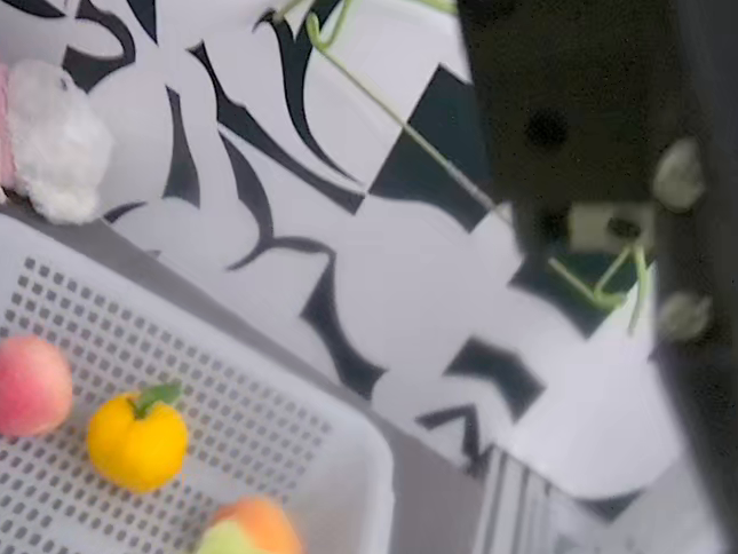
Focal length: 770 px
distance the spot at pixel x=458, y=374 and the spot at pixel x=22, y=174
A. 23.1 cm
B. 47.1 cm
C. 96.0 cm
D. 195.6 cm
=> B. 47.1 cm
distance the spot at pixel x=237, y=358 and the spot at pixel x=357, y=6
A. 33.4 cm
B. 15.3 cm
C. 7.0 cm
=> A. 33.4 cm
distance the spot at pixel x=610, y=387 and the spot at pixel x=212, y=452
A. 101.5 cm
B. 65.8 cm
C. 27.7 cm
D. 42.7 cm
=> D. 42.7 cm
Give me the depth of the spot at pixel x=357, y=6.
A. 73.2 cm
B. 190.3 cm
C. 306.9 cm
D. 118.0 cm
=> A. 73.2 cm
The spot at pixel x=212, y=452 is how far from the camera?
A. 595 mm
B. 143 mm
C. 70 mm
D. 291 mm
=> A. 595 mm
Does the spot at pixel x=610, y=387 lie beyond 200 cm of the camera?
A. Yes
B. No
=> B. No
